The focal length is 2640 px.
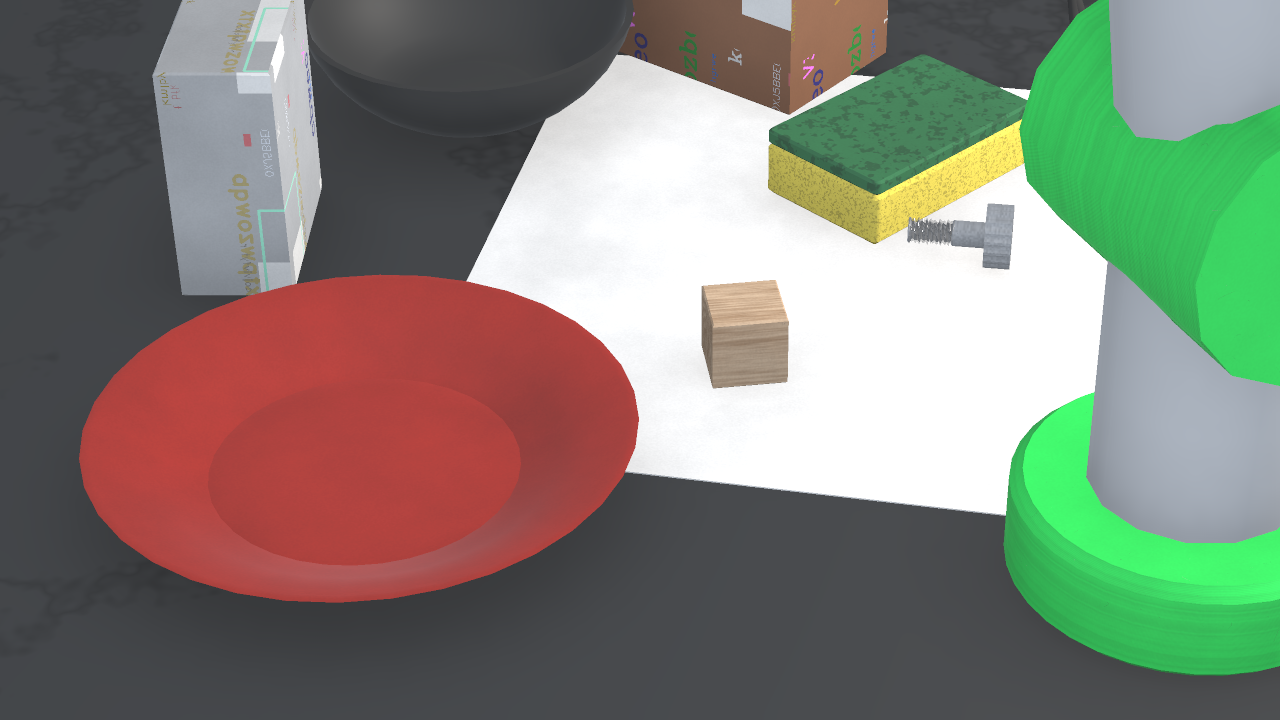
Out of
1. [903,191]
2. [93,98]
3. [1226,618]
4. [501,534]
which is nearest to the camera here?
[1226,618]

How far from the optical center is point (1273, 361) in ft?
2.416

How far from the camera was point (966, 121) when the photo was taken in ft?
3.350

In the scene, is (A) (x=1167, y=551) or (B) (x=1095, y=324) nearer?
(A) (x=1167, y=551)

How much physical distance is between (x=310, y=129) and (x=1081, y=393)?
1.024ft

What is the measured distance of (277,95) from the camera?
94.1 centimetres

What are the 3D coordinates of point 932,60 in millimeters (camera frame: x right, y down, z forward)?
(118, -120, 1063)

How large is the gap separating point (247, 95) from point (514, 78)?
197 mm

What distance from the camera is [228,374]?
91.7cm

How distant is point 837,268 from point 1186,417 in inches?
9.45

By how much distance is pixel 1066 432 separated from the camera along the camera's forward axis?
84.1cm

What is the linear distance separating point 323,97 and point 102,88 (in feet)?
0.312

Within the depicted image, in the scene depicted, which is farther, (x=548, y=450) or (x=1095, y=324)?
(x=1095, y=324)

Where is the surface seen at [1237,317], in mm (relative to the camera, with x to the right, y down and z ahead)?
(163, -12, 721)

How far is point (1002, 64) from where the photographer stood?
1.120 metres

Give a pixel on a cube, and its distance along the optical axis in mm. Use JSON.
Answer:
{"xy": [745, 334], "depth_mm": 913}

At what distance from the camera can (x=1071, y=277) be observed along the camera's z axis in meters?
0.980

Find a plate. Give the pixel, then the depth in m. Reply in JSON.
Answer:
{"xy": [359, 438], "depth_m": 0.897}

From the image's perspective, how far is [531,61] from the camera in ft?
3.668
